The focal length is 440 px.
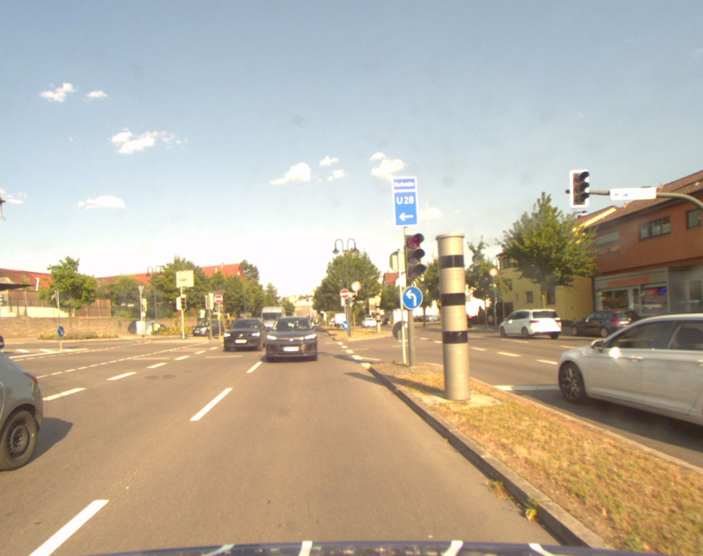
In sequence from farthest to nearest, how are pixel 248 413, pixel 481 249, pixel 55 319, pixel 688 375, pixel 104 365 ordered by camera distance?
pixel 55 319 > pixel 481 249 > pixel 104 365 > pixel 248 413 > pixel 688 375

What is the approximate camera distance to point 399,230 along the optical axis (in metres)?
11.8

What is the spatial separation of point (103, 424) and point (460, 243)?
21.2 ft

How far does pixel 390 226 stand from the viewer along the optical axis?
11640 millimetres

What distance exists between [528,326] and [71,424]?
74.7 ft

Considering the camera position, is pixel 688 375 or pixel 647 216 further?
pixel 647 216

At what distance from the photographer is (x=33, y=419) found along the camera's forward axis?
4498 millimetres

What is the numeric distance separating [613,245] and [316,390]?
1073 inches

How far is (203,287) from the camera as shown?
1827 inches

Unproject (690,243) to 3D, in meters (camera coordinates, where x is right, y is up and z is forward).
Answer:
(16.92, 1.57, 24.55)

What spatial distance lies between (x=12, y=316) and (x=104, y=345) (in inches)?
836

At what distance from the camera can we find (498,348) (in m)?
20.1

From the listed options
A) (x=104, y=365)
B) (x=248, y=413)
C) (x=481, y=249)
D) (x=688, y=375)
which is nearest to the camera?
(x=688, y=375)

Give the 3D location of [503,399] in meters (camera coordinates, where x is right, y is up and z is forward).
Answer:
(2.63, -2.17, 7.96)

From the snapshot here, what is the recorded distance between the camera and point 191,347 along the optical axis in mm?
24985

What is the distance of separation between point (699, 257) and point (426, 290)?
38.7 metres

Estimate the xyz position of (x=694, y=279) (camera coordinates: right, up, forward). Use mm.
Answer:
(18165, -236, 25841)

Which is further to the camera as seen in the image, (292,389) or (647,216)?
(647,216)

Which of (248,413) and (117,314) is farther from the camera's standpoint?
(117,314)

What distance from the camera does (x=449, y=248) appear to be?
719cm

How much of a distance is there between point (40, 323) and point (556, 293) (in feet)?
161

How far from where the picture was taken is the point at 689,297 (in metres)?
26.1

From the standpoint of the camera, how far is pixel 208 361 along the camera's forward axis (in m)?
16.8
